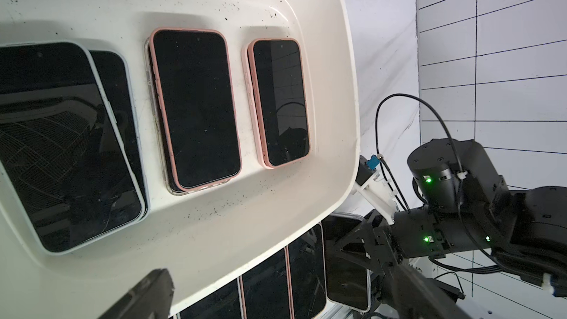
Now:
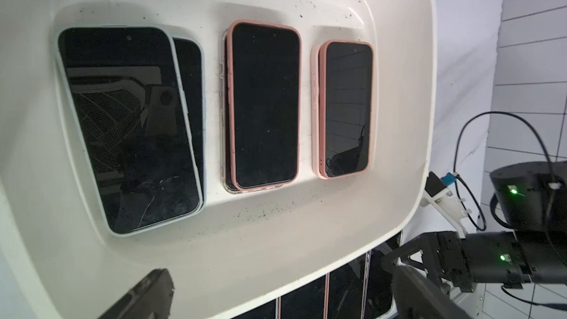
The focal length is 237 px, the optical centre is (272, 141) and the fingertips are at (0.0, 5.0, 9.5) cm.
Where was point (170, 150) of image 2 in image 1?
[103, 161]
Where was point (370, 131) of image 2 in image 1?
[308, 119]
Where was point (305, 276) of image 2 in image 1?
[253, 258]
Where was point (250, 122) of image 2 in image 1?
[185, 124]
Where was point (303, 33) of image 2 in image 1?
[229, 34]
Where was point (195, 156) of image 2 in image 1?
[131, 164]
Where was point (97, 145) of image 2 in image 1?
[22, 168]
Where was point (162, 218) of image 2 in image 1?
[102, 229]
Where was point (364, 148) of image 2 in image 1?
[304, 135]
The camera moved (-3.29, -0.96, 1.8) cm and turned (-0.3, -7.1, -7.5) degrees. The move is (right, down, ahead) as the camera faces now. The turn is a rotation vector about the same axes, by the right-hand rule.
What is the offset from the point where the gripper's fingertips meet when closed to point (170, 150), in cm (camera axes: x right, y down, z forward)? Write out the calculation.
Same point in image 1: (103, 161)
Lens distortion: small
With the camera's turn undone = (103, 161) rotated by (0.3, 7.1, 7.5) degrees = (143, 140)
Disparity in x = 143 - 170 = -27 px
Pixels from centre = 143 - 272 = -129 px
Depth = (focal length · move right - pixels from centre · move ahead) / disparity = (237 · (-3.29) - (-129) · 1.8) / (-27) = (-779.73 - (-232.2)) / (-27) = -547.53 / (-27) = 20.3 cm
Right of the camera = (x - centre x) · depth / focal length = (170 - 272) · 20.3 / 237 = -8.7 cm
Down from the camera = (y - centre y) · depth / focal length = (150 - 141) · 20.3 / 237 = 0.8 cm
Offset = (right, down, depth) - fingertips = (-8.7, 0.8, 20.3) - (0.0, 5.0, 9.5) = (-8.7, -4.2, 10.8) cm
If I closed now, would that point be between the fingertips? no
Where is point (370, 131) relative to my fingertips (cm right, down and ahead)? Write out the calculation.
Same point in image 1: (308, 119)
Lens distortion: small
With the camera's turn undone = (308, 119) rotated by (0.3, 7.1, 7.5) degrees = (341, 124)
Disparity in x = 341 - 370 = -29 px
Pixels from centre = 341 - 272 = 69 px
Depth = (focal length · move right - pixels from centre · move ahead) / disparity = (237 · (-3.29) - 69 · 1.8) / (-29) = (-779.73 - 124.2) / (-29) = -903.93 / (-29) = 31.2 cm
Right of the camera = (x - centre x) · depth / focal length = (370 - 272) · 31.2 / 237 = 12.9 cm
Down from the camera = (y - centre y) · depth / focal length = (131 - 141) · 31.2 / 237 = -1.3 cm
Offset = (right, down, depth) - fingertips = (12.9, -1.3, 31.2) - (0.0, 5.0, 9.5) = (12.9, -6.3, 21.7) cm
If I closed now, would that point be between the fingertips? no
